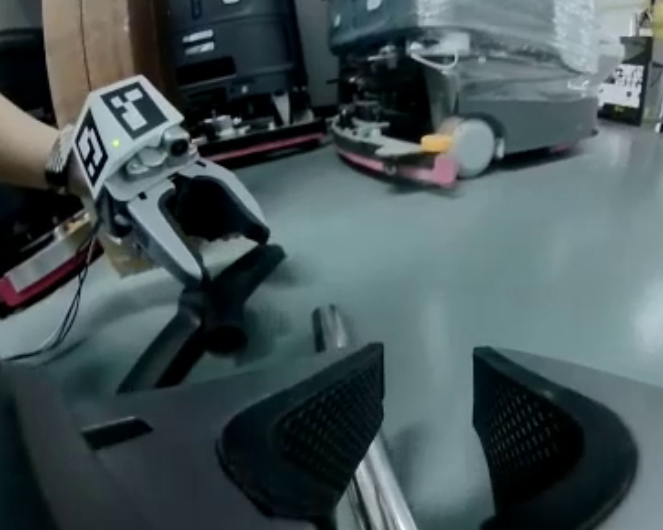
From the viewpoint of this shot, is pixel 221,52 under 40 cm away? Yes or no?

No

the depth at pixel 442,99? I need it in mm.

I'd estimate 495 mm.

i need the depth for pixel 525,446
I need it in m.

0.07 m, roughly.

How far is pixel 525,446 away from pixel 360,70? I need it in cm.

Best guess: 80 cm.

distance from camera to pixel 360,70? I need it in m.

Depth: 0.63 m.

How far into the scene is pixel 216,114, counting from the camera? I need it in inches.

It's about 34 in away.

